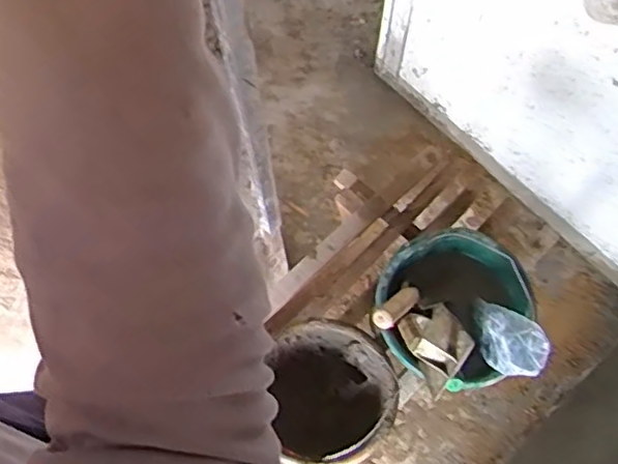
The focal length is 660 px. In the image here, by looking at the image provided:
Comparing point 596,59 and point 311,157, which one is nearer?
point 596,59

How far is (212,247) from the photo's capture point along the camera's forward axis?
0.222 metres

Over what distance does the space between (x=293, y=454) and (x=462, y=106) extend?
1.285 meters

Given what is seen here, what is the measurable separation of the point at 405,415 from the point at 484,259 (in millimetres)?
868

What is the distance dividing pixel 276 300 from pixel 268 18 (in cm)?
133.1

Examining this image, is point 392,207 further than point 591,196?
No

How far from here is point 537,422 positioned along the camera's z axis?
1.633 metres

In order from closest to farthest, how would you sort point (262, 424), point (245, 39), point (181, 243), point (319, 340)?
1. point (181, 243)
2. point (262, 424)
3. point (245, 39)
4. point (319, 340)

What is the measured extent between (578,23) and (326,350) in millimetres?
929

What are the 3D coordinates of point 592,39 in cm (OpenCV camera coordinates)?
(62.2, -42.1, 144.2)

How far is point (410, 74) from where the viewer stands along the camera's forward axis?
2.086 m

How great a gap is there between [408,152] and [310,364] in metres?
1.097

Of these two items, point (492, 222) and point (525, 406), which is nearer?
point (525, 406)

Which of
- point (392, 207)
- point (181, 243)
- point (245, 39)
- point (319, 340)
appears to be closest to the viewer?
point (181, 243)

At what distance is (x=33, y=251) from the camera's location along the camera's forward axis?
0.222 metres

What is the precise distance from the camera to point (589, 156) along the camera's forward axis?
167.8cm

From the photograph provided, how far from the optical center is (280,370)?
1.121 m

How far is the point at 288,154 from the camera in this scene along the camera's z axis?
86.26 inches

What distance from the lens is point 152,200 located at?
20.5 cm

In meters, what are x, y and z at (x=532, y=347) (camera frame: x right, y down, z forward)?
(0.324, 0.167, 0.953)

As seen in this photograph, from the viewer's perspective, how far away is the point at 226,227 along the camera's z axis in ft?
0.755

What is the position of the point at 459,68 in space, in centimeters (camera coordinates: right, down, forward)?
(42.9, -46.6, 188.1)

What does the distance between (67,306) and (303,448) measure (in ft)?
2.862
